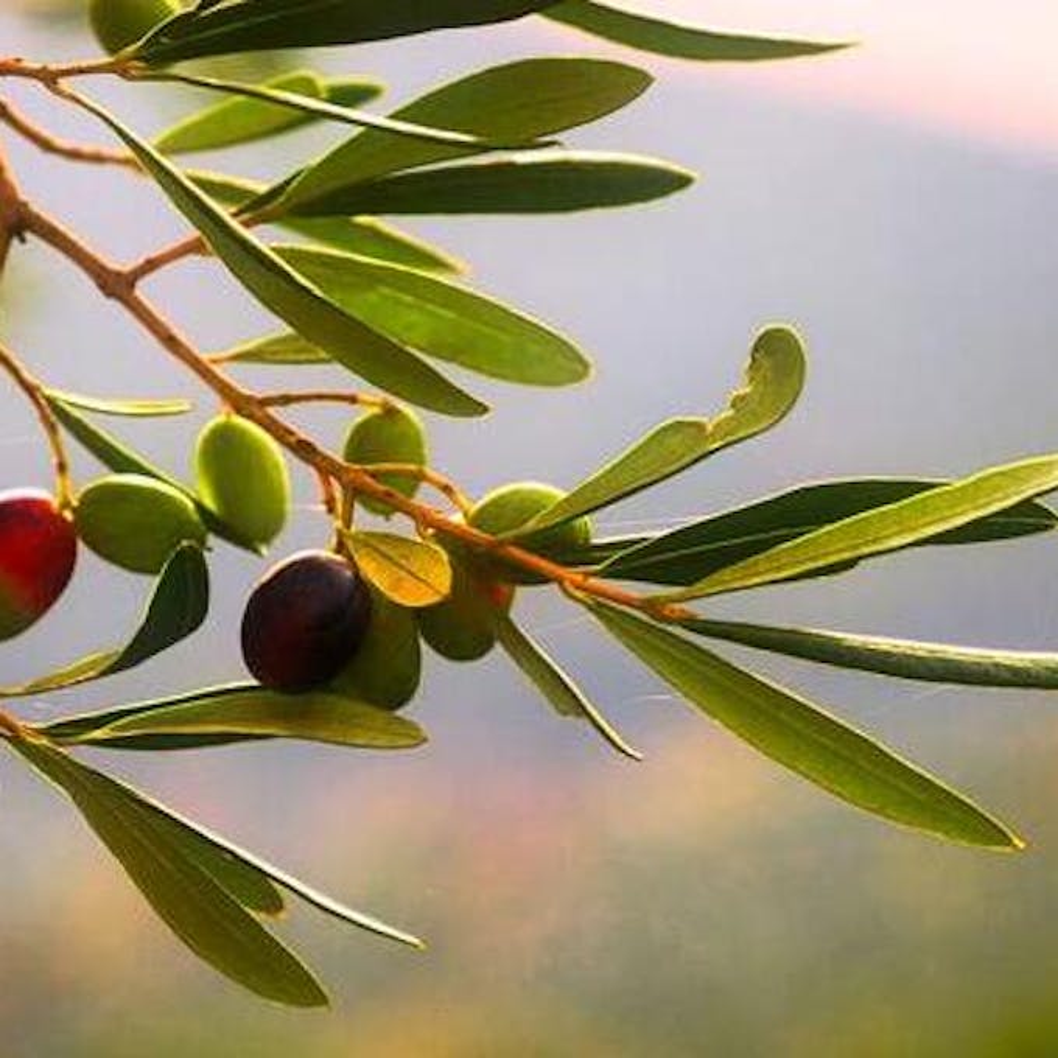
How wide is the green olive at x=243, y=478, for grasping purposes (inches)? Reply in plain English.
It measures about 0.5 in.
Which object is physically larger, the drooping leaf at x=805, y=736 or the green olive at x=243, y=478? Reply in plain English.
Larger one: the drooping leaf.
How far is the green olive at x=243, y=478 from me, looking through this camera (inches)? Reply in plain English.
Roughly 17.7 in from the viewpoint.
